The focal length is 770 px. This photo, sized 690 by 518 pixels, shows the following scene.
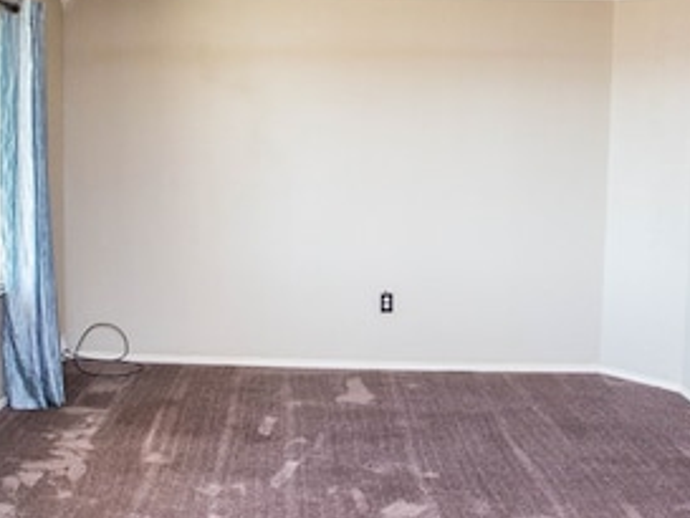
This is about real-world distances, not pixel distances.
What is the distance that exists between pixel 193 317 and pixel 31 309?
3.64ft

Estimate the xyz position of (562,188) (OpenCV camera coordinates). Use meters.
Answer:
(1.36, -0.46, 4.79)

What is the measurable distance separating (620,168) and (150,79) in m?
2.99

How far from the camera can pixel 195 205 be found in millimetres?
4857

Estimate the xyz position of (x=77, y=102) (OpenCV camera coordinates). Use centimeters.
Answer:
(-170, -101, 478)

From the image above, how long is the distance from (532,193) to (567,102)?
0.61m

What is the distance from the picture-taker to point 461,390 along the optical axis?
462 centimetres

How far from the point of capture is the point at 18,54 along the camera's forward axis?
388 cm

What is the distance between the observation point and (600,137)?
15.6 feet

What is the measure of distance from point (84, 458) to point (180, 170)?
75.8 inches

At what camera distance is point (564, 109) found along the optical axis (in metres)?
4.71

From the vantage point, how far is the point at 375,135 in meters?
4.76

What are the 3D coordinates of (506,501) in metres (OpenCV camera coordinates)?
(0.65, 0.97, 3.24)

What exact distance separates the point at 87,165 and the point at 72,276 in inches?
28.5

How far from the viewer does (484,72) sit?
4.69 meters

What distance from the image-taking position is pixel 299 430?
3937 millimetres

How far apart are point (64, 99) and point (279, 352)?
2.11 meters

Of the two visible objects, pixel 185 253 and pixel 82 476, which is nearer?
pixel 82 476

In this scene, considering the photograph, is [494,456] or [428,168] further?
[428,168]

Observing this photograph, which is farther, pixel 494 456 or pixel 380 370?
pixel 380 370

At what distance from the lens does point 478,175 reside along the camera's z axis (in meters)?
4.79
